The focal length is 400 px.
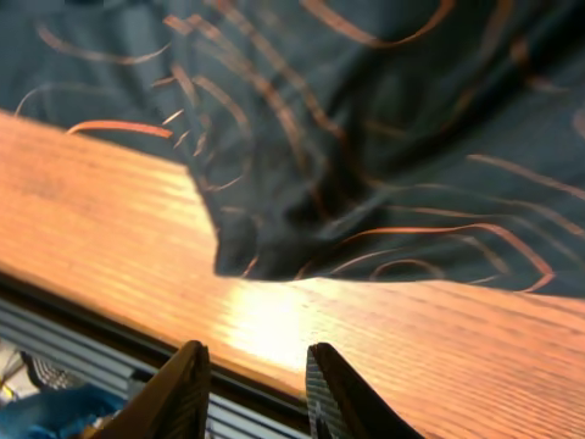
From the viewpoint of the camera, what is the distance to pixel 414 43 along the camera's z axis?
118 millimetres

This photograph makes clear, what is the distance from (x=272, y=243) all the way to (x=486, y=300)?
90 millimetres

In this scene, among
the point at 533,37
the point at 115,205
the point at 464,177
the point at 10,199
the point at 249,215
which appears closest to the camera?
the point at 533,37

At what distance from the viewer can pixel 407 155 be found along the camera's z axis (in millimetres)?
137

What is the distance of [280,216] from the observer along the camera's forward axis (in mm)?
166

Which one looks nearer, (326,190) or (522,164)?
(522,164)

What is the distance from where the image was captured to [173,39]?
0.440 feet

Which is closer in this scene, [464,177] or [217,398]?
[464,177]

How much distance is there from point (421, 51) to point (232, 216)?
97mm

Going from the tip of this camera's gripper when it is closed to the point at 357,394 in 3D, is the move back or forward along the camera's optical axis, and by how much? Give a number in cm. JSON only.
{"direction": "back", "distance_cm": 2.7}

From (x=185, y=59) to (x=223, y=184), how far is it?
0.052 metres

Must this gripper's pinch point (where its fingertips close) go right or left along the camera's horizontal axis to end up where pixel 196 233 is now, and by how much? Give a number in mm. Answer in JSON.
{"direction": "left", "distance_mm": 37}

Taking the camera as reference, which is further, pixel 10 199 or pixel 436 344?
pixel 10 199

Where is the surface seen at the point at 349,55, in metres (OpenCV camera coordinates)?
(0.017, -0.050, 0.123)

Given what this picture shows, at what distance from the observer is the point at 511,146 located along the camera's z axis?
0.416 feet

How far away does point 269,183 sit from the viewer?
0.519 ft

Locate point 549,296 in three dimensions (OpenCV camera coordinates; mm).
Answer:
(95, 29, 156)

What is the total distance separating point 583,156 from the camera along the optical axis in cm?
12.3

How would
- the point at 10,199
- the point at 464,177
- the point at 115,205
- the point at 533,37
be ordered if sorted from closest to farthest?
the point at 533,37 → the point at 464,177 → the point at 115,205 → the point at 10,199

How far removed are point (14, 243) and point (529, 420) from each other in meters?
0.302

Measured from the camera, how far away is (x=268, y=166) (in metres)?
0.154

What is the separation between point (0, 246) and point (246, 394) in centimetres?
18.6

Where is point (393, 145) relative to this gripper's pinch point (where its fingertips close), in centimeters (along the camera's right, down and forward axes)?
(4.2, -5.9, 4.2)

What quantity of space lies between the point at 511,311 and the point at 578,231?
0.143 feet

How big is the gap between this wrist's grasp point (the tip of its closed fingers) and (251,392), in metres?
0.161

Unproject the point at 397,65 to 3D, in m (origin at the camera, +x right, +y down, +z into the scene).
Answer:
(0.031, -0.047, 0.122)

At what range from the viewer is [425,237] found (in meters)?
0.153
